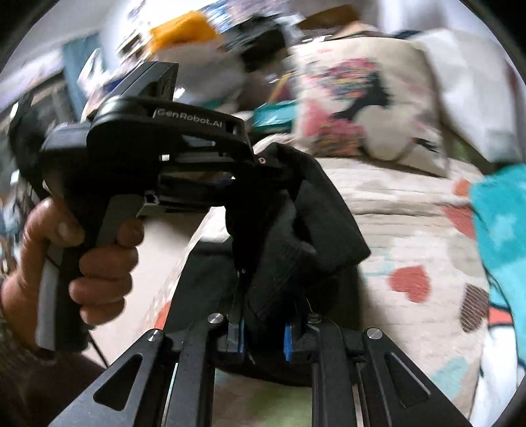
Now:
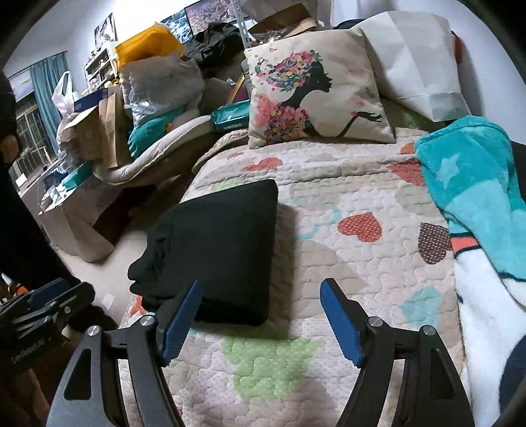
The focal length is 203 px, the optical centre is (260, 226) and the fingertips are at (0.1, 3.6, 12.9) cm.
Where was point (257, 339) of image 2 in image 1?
[289, 398]
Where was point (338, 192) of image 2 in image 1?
[391, 234]
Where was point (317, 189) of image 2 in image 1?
[369, 226]
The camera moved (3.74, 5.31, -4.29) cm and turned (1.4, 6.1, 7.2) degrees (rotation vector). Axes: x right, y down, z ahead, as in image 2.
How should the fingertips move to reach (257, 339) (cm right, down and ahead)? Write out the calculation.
Same point in image 1: (289, 398)
Lens distortion: too large to triangulate
Estimated depth ~ 18.6 cm
Right of the camera ~ -0.3 cm
Down from the camera ~ 11.7 cm
Offset = (right, down, depth) - fingertips = (-0.3, 11.7, 18.6) - (0.1, 3.6, 12.9) = (-0.4, 8.1, 5.7) cm
Between the fingers? no
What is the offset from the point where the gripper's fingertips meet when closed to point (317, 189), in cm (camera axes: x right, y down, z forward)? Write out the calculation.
Same point in image 1: (369, 226)
Lens distortion: large, but it has little effect on this depth
Without the rotation = (369, 226) rotated by (-1.4, -6.1, -7.2) degrees = (342, 219)
Shift in y = 219 - 189 = 30 px
Pixels from centre = 219 - 226 = -7 px
Depth = (focal length * move down - pixels from centre * move ahead) / shift = (203 * 5.31 - (-7) * (-4.29)) / 30 = (1077.93 - 30.03) / 30 = 1047.9 / 30 = 34.9 cm
Right of the camera ~ 10.2 cm
Down from the camera ~ -6.7 cm
Offset = (right, down, depth) - fingertips = (10.2, -6.7, 34.9) - (0.1, 3.6, 12.9) = (10.1, -10.3, 22.0) cm
Between the fingers? no
